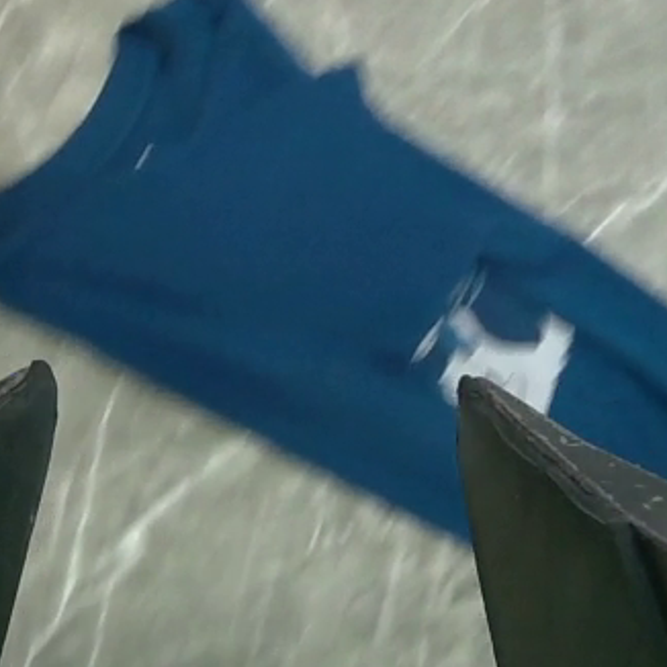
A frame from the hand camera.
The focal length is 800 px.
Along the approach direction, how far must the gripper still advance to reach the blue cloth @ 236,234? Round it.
25 centimeters
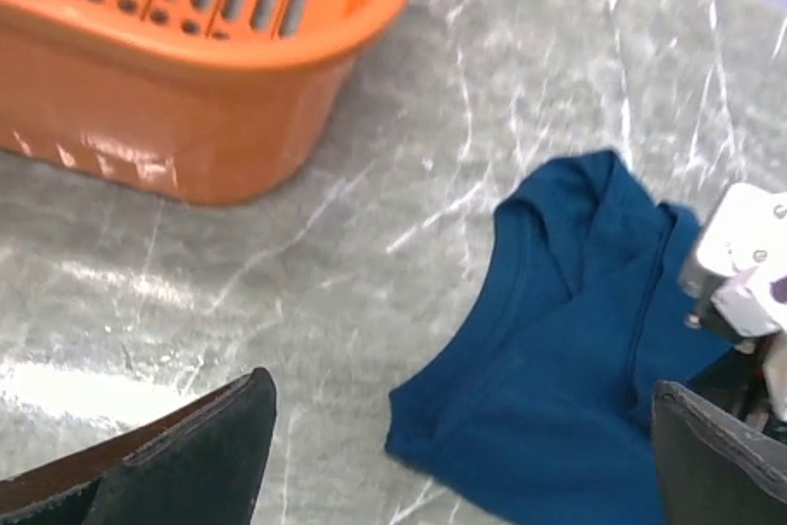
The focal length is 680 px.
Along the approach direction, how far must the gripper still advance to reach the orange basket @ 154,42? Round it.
10 centimeters
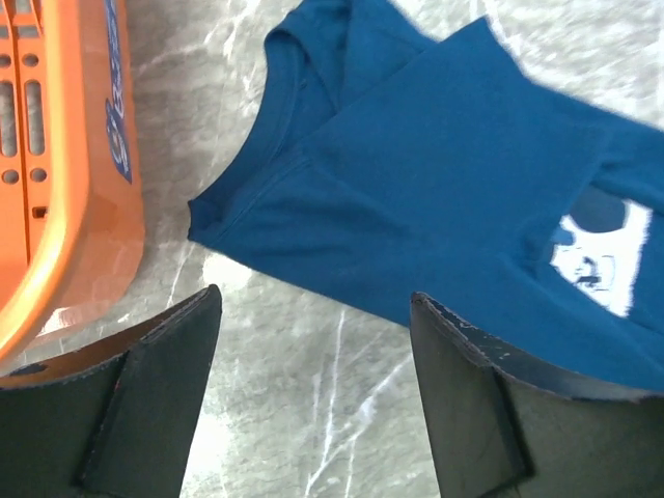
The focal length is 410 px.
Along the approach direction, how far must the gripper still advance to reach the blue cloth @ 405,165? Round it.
17 centimeters
